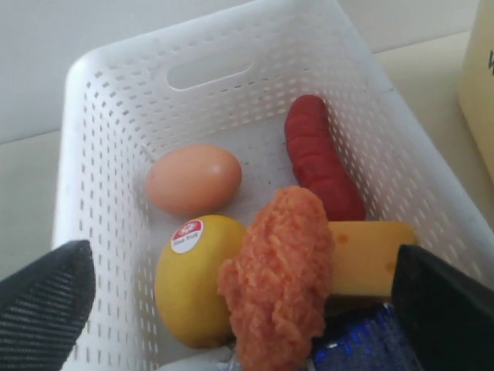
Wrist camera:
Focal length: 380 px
The egg near (194, 178) sideways from the fingers: how far? Tell me briefly.
It comes to 3.1 centimeters left.

How far am I from the white perforated basket near (108, 155), measured at the fingertips? Tell me briefly.
12.5 centimeters away.

Horizontal and vertical move so the jaws point at the lemon near (194, 286)? Tell me briefly.
It needs 2.3 centimeters left and 3.1 centimeters down.

Along the approach direction, how far must the gripper still advance to reach the egg near (194, 178)? Tell me briefly.
Approximately 10.0 centimeters.

